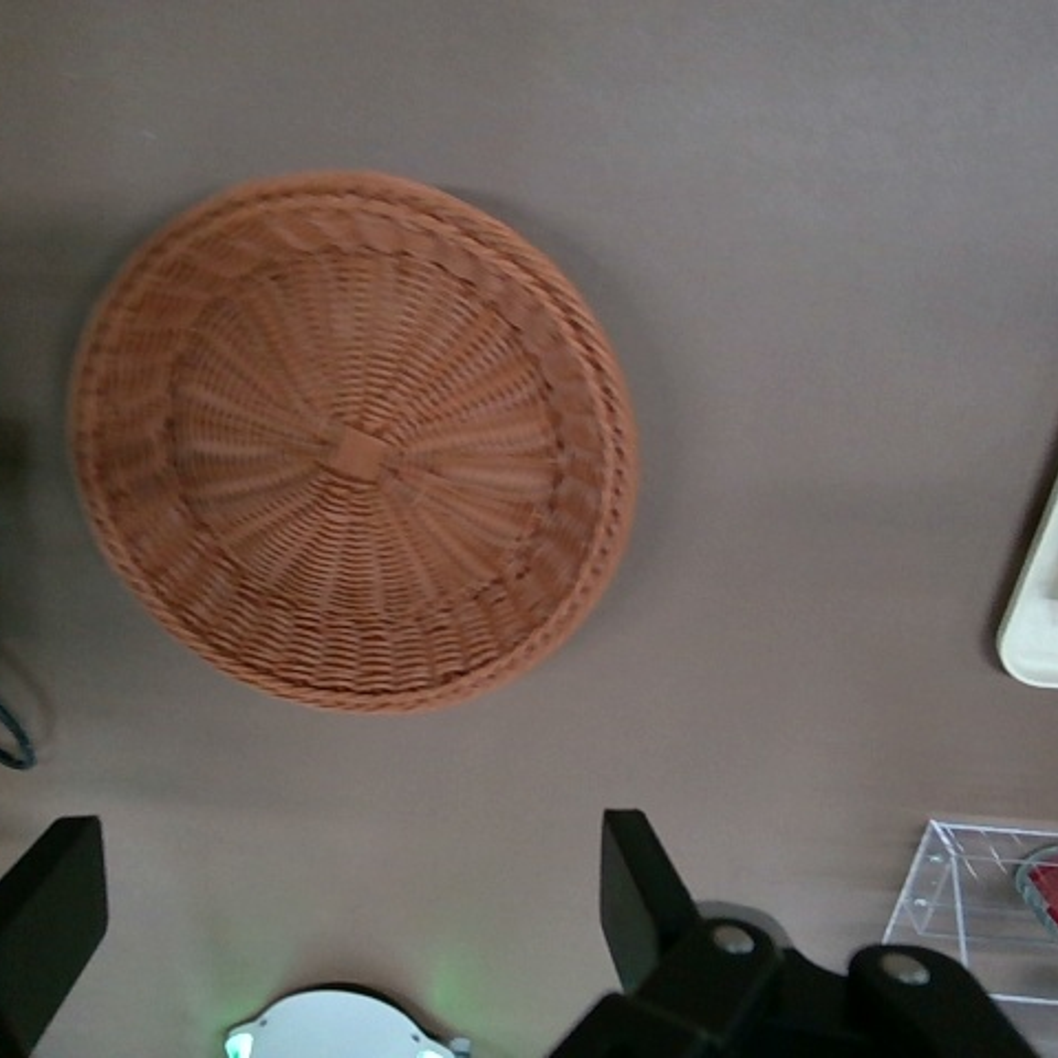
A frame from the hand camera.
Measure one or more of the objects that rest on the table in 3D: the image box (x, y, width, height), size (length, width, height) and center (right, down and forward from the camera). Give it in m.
round wicker basket: [71, 172, 566, 540], [0.281, 0.280, 0.060], [-0.093, -0.037, 0.458] m

